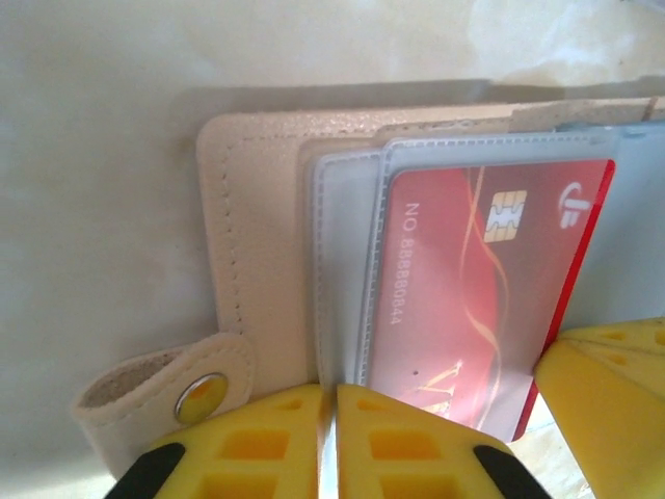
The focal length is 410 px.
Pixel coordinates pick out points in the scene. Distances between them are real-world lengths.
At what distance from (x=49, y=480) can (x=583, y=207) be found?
124 mm

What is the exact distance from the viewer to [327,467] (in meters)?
0.096

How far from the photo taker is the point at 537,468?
17.1 centimetres

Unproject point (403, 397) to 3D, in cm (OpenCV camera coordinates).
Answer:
(1.9, 3.5, 9.8)

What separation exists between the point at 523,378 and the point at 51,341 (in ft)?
0.372

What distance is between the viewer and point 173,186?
6.4cm

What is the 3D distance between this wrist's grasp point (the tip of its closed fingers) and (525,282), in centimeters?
5.3

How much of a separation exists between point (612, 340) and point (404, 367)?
56 mm

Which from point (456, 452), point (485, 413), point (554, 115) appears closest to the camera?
point (456, 452)

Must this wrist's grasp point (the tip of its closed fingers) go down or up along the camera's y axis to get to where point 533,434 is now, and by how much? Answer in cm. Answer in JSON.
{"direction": "down", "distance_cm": 3.5}

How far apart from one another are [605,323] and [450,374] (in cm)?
5.6

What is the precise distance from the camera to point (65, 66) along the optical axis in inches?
2.07

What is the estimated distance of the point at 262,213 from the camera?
0.070m

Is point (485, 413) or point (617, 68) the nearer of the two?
point (617, 68)

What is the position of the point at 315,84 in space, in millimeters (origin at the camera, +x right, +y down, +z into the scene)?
(-2, -27, 67)

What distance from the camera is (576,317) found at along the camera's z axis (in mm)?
112

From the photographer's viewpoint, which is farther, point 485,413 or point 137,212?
point 485,413

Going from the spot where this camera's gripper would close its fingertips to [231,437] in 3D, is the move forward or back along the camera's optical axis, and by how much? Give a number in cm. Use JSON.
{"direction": "back", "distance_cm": 2.5}

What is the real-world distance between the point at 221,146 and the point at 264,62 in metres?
0.014

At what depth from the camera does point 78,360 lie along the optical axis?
70mm

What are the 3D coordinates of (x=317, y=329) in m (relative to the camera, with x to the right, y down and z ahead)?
(-0.002, 0.015, 0.081)

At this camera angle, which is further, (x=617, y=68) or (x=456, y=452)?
(x=617, y=68)

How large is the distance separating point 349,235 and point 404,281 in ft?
0.054

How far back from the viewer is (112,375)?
71mm

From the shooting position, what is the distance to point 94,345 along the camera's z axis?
70mm

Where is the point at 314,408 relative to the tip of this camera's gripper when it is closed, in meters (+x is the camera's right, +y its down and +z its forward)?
(-0.003, -0.005, -0.017)

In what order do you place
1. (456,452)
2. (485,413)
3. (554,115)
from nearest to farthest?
1. (456,452)
2. (554,115)
3. (485,413)
